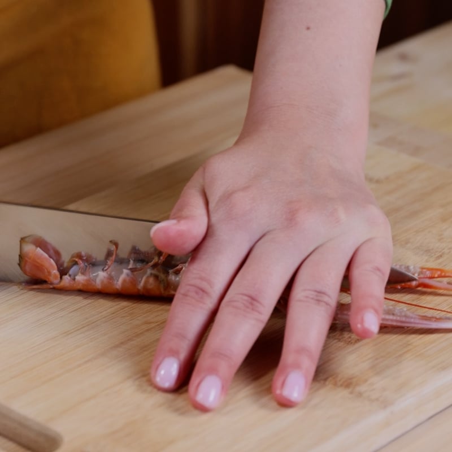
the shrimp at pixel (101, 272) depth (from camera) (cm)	61.1
